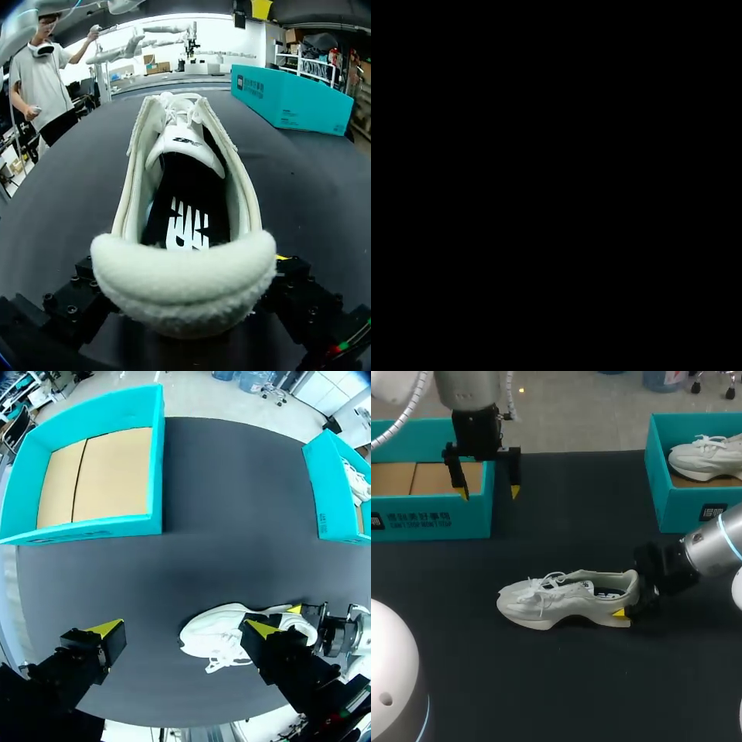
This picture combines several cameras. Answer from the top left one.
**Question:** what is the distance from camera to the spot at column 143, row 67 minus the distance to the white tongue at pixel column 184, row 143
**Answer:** approximately 304 cm

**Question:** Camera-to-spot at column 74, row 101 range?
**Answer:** approximately 144 cm

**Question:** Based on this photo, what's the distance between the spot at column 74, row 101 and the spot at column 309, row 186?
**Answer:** approximately 224 cm

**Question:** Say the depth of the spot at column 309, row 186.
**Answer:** approximately 18 cm

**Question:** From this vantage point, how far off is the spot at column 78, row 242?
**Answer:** approximately 15 cm

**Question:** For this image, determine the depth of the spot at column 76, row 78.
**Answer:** approximately 263 cm

